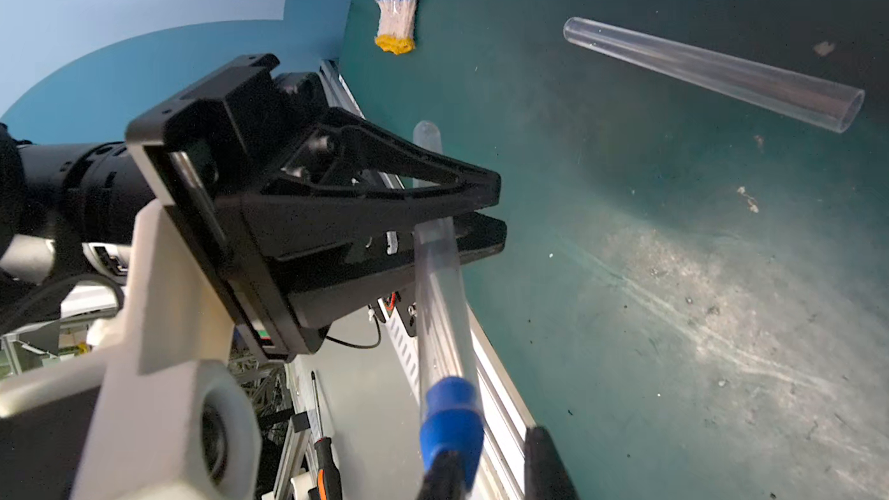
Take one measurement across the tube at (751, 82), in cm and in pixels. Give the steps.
True size ≈ 15.3 cm
Edge pixels: (564, 27), (856, 113)
Size in pixels = √((856 − 564)² + (113 − 27)²) = 304 px
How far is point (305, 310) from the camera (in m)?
0.155
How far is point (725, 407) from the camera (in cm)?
19.7
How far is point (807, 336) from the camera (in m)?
0.171
